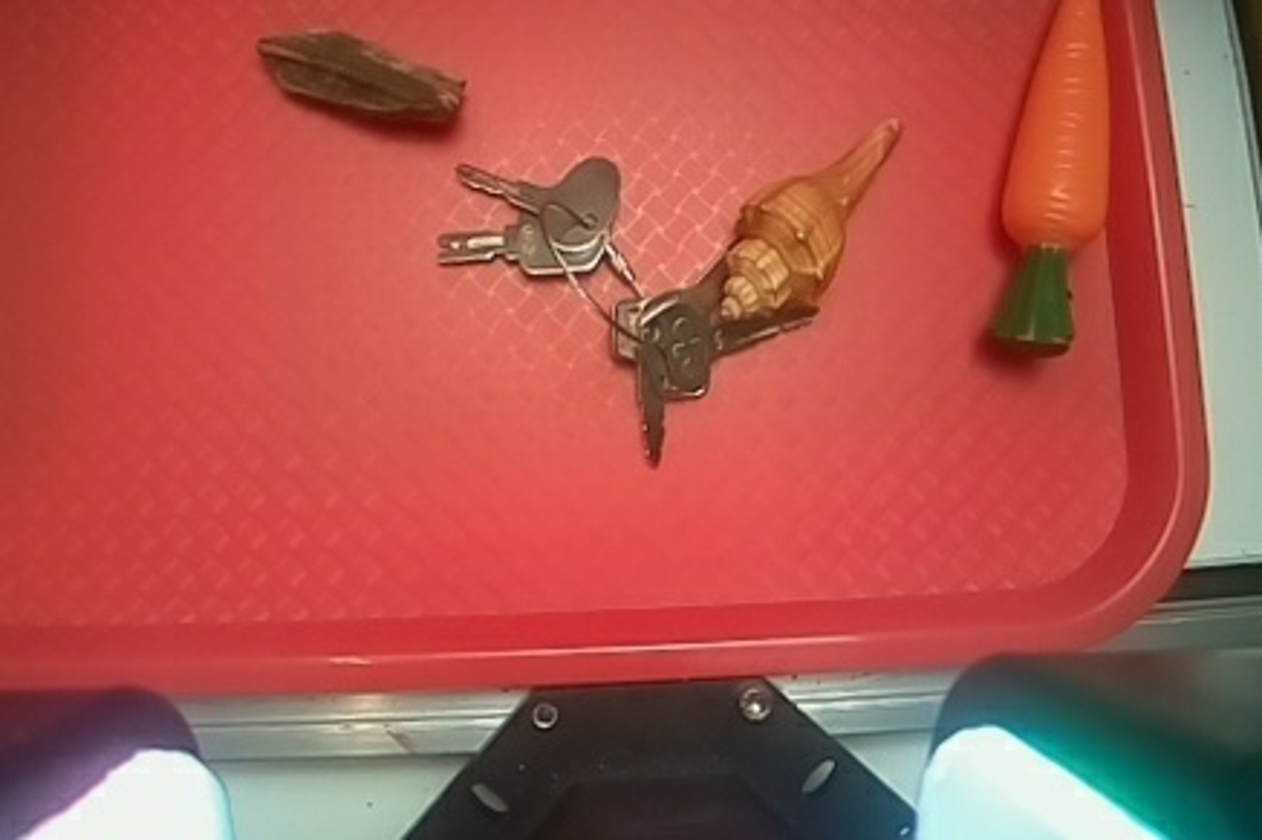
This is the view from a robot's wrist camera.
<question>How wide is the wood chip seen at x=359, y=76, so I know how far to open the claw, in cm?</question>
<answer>About 2.4 cm.</answer>
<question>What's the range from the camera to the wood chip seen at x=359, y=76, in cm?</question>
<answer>Around 29.3 cm.</answer>
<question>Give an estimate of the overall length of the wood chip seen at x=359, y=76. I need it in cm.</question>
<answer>Maybe 7.0 cm.</answer>
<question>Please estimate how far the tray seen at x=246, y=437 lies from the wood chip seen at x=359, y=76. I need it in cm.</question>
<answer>I'd say 11.8 cm.</answer>
